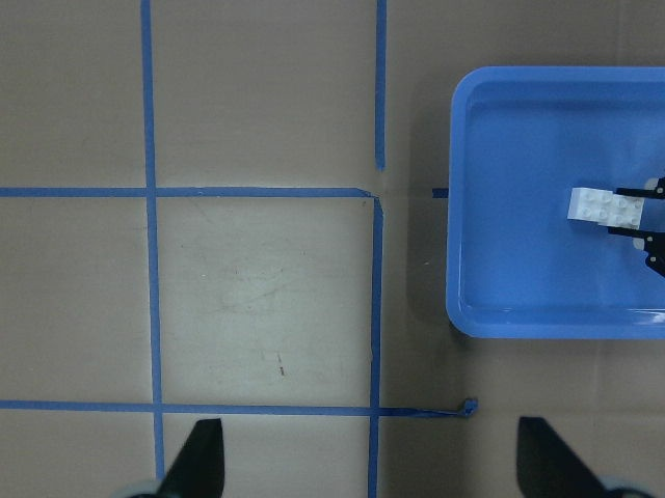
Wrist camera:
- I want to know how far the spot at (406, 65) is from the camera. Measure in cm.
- From where the picture was taken, the spot at (406, 65) is about 49.1 centimeters away.
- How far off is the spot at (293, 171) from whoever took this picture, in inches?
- In camera coordinates, the spot at (293, 171) has a depth of 19.9 inches.
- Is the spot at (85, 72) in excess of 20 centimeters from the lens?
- Yes
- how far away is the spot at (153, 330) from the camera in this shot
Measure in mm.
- The distance between the lens and the spot at (153, 330) is 528 millimeters.
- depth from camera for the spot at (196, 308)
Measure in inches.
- The distance between the lens and the spot at (196, 308) is 20.6 inches.
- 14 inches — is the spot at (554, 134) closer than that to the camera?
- No
